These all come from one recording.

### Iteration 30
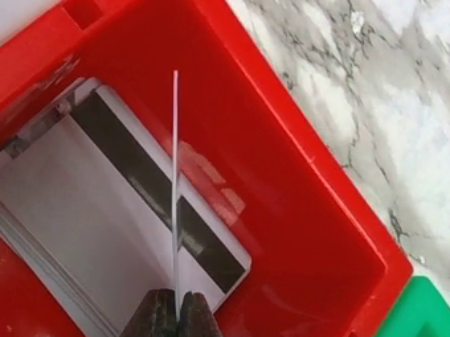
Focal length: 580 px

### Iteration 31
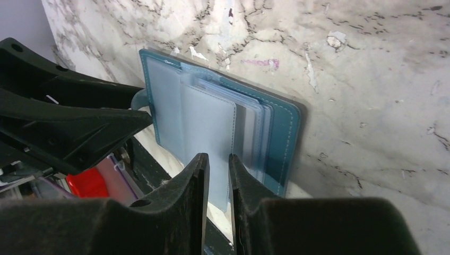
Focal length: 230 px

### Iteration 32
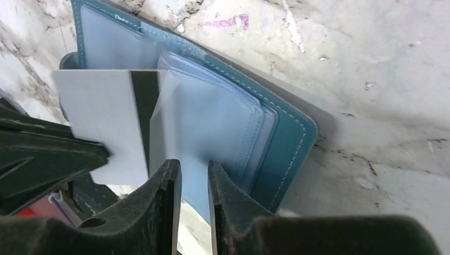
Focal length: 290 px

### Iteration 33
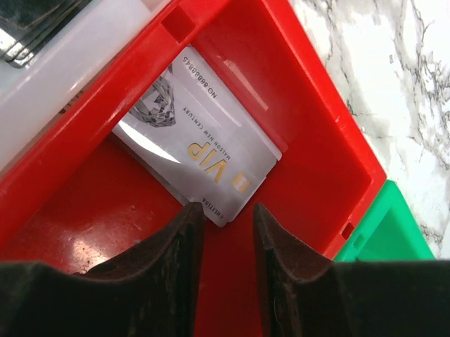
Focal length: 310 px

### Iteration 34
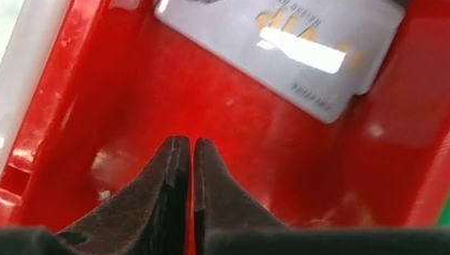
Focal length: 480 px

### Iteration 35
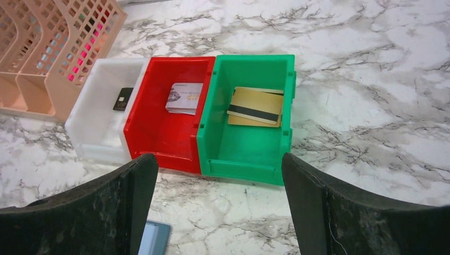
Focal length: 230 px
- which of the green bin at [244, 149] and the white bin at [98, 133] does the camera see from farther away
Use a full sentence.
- In terms of distance to the camera, between the green bin at [244, 149] and the white bin at [98, 133] the larger belongs to the white bin.
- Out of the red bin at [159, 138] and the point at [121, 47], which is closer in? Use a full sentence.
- Comparing how far the red bin at [159, 138] and the point at [121, 47] are from the camera, the nearer is the red bin at [159, 138].
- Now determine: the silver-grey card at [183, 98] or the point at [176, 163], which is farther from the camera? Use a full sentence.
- Between the silver-grey card at [183, 98] and the point at [176, 163], the more distant from the lens is the silver-grey card at [183, 98].
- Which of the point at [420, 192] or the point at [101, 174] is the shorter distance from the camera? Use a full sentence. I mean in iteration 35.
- Looking at the point at [420, 192] and the point at [101, 174], the camera sits closer to the point at [420, 192].
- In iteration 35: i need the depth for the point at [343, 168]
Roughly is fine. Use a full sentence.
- From where the picture was taken, the point at [343, 168] is about 0.33 metres away.
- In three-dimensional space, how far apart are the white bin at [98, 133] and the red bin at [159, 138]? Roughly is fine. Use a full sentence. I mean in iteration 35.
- The direct distance between the white bin at [98, 133] and the red bin at [159, 138] works out to 0.13 metres.
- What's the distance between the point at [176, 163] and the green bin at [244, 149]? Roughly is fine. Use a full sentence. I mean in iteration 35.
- From the point at [176, 163] to the green bin at [244, 149] it is 0.11 metres.
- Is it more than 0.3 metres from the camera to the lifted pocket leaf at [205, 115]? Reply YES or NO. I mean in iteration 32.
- NO.
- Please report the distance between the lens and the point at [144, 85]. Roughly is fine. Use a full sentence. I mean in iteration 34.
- The point at [144, 85] appears at a camera distance of 0.20 metres.
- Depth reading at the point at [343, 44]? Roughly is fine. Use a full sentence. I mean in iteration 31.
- The distance from the camera to the point at [343, 44] is 0.09 metres.
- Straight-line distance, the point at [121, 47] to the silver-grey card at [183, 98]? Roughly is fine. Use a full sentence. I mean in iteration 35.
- A straight line from the point at [121, 47] to the silver-grey card at [183, 98] would be 0.26 metres long.
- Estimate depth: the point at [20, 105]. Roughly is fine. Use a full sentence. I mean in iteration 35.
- Relative to the camera, the point at [20, 105] sits at a depth of 0.52 metres.
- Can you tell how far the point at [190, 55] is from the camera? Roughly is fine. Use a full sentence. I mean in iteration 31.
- The photo places the point at [190, 55] at a depth of 0.17 metres.
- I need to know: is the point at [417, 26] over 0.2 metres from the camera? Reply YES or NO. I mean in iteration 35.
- YES.
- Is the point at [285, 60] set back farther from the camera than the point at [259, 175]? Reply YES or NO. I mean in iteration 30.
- YES.
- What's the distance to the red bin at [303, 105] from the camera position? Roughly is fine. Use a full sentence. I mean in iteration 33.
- Looking through the camera, the red bin at [303, 105] is about 0.13 metres away.
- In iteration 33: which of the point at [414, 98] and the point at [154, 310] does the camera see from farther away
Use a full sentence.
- When the point at [414, 98] and the point at [154, 310] are compared by camera distance, the farther is the point at [414, 98].
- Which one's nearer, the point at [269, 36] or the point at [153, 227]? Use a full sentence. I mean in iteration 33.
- Between the point at [269, 36] and the point at [153, 227], the one closer to the camera is the point at [269, 36].
